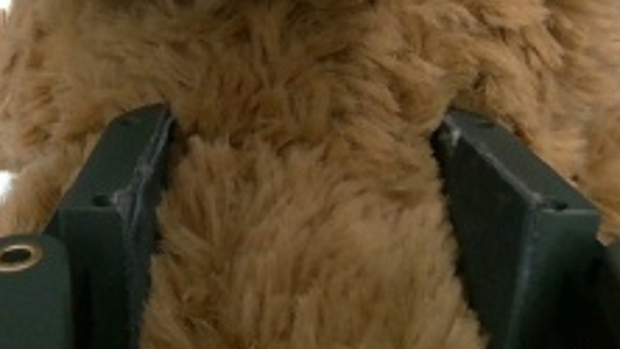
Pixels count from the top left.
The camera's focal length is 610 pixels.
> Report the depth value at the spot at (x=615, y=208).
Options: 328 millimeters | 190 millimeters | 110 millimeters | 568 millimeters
110 millimeters
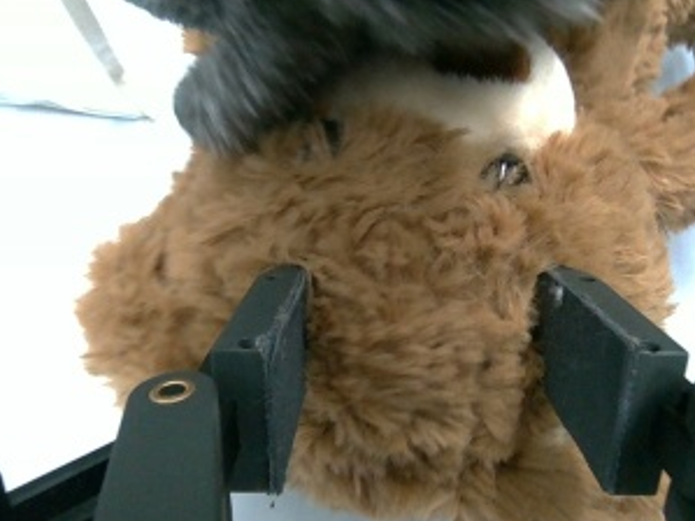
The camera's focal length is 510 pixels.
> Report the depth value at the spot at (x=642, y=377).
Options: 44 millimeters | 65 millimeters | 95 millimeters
65 millimeters
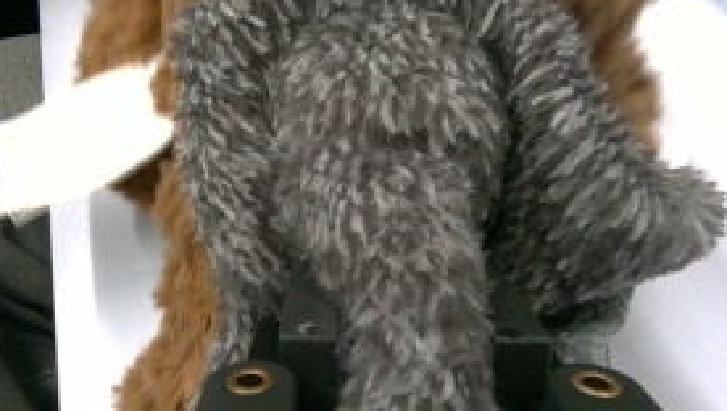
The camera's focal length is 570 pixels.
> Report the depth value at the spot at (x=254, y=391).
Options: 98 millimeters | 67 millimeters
67 millimeters
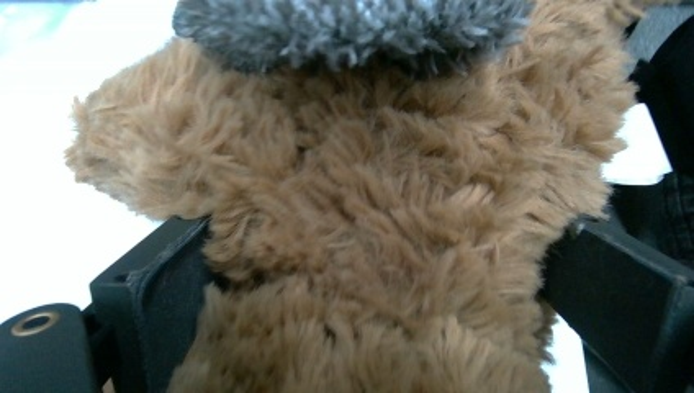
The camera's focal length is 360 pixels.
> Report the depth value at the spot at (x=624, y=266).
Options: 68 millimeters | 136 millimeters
68 millimeters
